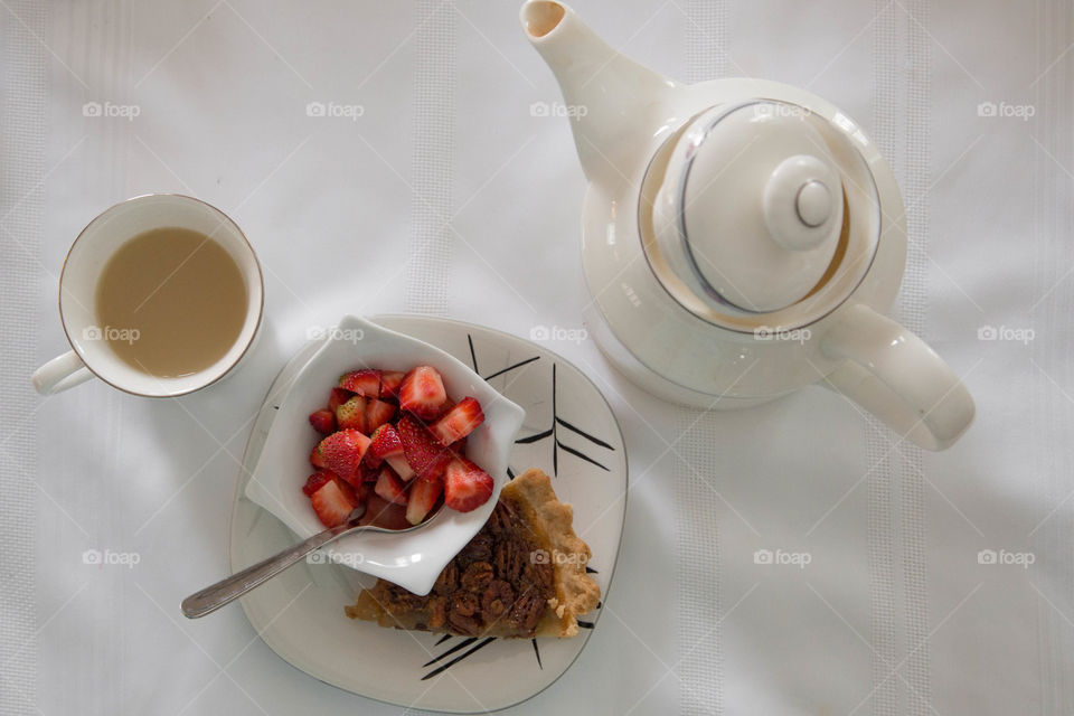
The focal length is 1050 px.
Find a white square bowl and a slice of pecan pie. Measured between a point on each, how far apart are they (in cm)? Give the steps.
White square bowl: at (300, 439), depth ≈ 46.7 cm
Slice of pecan pie: at (500, 574), depth ≈ 48.4 cm
Difference across the image ≈ 10.9 cm
Depth difference = 48.4 − 46.7 = 1.7 cm
Total distance = √(difference across the image² + depth difference²) = √(10.9² + 1.7²) = 11.0 cm
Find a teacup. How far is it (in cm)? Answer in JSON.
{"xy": [86, 294], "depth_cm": 47.5}
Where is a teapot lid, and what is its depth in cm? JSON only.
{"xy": [751, 205], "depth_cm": 36.1}
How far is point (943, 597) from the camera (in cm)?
51.6
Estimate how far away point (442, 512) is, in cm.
46.6
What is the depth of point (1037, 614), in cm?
51.8
